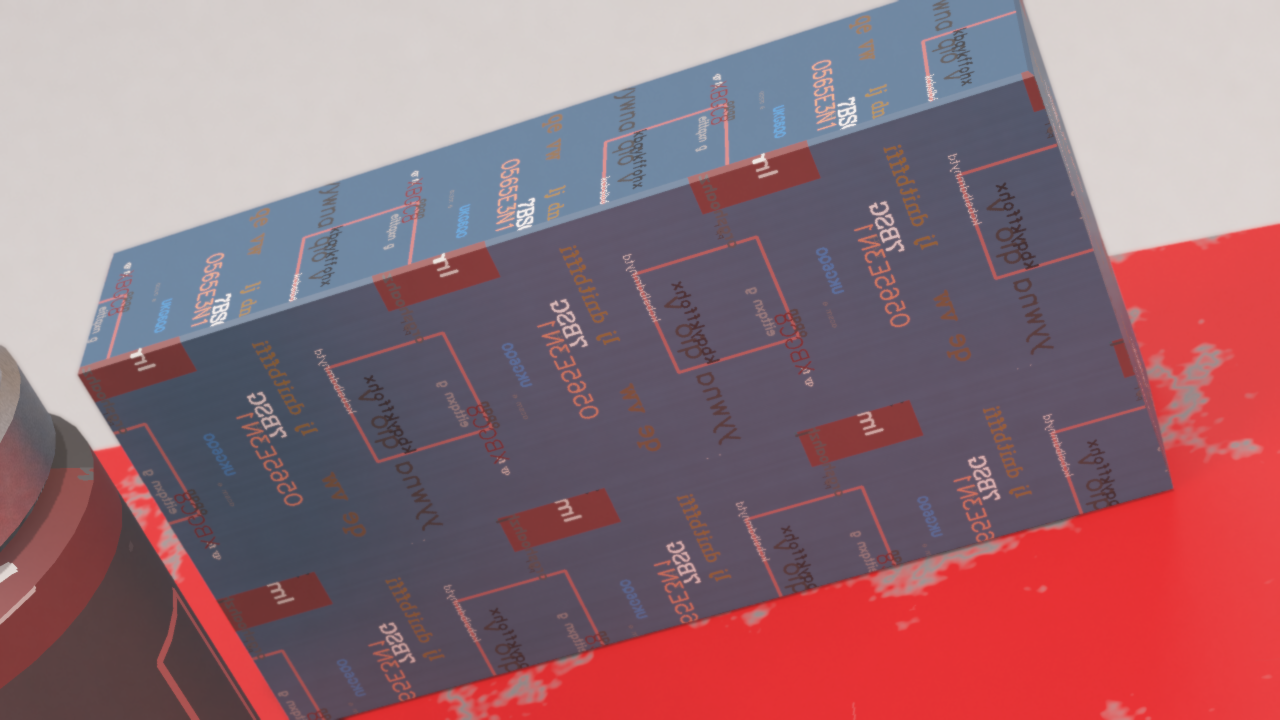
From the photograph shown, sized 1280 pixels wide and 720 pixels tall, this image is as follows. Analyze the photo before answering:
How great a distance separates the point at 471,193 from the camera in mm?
477

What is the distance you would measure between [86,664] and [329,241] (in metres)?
0.106

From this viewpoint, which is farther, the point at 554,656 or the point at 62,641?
the point at 554,656

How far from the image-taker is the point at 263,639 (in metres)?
0.515

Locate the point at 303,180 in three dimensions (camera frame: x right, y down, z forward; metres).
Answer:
(-0.250, -0.133, 2.049)

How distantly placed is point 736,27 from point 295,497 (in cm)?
152.4

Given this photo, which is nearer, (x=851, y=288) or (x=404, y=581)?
(x=851, y=288)

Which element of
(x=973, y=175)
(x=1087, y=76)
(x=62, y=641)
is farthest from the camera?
(x=1087, y=76)

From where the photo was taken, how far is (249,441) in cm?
48.8

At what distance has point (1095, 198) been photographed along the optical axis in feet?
5.452

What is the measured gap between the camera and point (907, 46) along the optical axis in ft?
1.517

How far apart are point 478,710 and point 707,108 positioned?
12.4 centimetres

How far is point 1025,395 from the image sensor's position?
0.480 metres

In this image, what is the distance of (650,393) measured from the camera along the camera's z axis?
480mm

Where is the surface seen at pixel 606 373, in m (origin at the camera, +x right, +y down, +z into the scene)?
(-0.006, 0.002, 0.478)

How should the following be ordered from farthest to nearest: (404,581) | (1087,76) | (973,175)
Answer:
(1087,76) > (404,581) > (973,175)

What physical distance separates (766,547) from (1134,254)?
0.350ft

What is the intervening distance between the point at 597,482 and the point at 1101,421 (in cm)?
8.9

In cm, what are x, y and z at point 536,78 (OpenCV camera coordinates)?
(-7.6, -20.8, 204.1)

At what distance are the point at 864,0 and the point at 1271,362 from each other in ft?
4.810

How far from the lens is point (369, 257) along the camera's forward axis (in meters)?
0.473

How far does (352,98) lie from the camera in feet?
6.971

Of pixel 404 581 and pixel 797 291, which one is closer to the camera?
pixel 797 291
